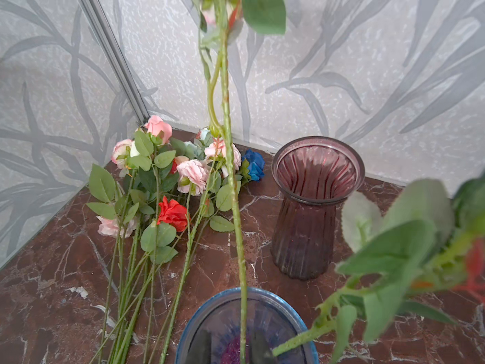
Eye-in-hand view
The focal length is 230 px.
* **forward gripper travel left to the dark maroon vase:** 0.184 m.
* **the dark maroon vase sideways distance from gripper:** 0.102 m right.
